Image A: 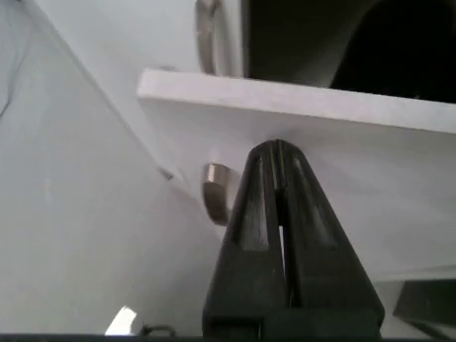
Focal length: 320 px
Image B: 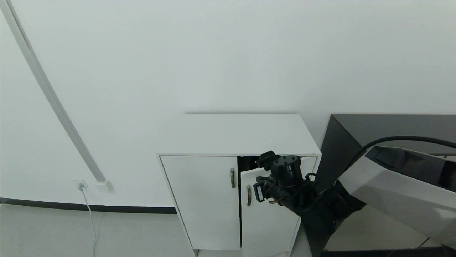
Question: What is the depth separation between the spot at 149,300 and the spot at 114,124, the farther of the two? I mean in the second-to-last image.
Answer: 16.1 cm.

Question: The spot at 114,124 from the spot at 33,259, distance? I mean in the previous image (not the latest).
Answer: 46.7 cm.

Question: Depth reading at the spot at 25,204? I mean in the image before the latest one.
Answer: 104.3 cm.

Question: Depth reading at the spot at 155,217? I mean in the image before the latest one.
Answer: 99.4 cm.

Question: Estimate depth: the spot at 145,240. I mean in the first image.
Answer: 97.5 cm.

